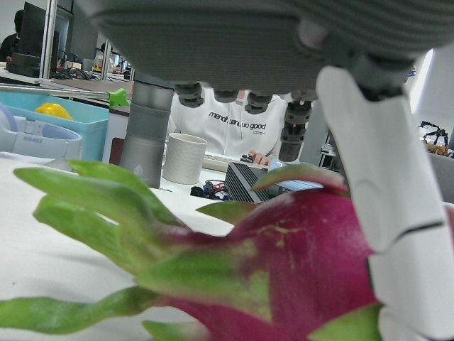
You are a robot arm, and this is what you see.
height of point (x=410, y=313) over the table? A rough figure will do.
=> 10 cm
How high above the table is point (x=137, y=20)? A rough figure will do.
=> 15 cm
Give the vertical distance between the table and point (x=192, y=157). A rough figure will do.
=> 0 cm
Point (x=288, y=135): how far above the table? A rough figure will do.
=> 12 cm
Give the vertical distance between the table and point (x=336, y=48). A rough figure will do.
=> 15 cm
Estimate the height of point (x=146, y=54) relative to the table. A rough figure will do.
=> 14 cm
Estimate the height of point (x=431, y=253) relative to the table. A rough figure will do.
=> 11 cm
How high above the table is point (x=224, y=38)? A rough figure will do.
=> 15 cm
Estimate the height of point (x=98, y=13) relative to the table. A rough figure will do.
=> 14 cm
